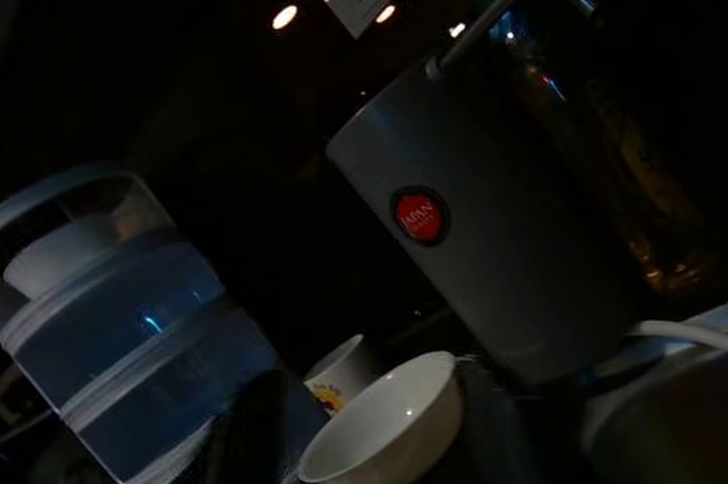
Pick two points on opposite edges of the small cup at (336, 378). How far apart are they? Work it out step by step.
Actual size ≈ 8.1 cm
Edges: (315, 397), (370, 351)
Apparent size = sqrt((370 - 315)^2 + (397 - 351)^2) = 72 px
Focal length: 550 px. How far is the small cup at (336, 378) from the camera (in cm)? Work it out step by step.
Depth = focal length * actual size / apparent size = 550 * 8.1 / 72 = 61.9 cm
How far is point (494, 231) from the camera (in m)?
0.386
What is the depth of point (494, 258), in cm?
39.3
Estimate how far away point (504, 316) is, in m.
0.409
